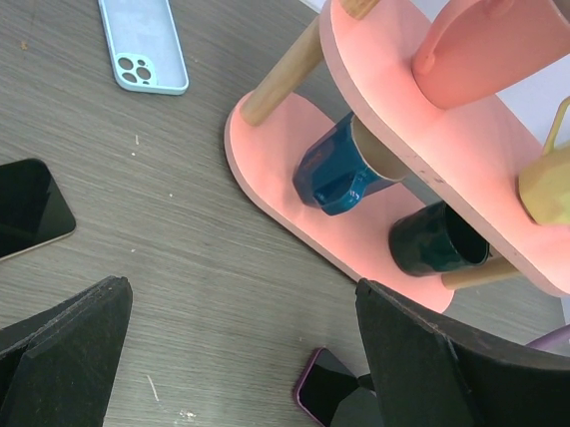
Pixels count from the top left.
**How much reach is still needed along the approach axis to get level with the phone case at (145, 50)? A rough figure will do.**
36 cm

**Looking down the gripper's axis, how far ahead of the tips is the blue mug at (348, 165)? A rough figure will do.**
21 cm

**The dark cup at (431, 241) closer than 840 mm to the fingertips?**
yes

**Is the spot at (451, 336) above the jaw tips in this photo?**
no

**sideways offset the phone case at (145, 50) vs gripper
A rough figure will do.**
11 cm left

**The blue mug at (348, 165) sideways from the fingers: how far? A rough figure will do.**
10 cm right

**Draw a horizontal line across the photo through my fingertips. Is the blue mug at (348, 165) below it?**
no

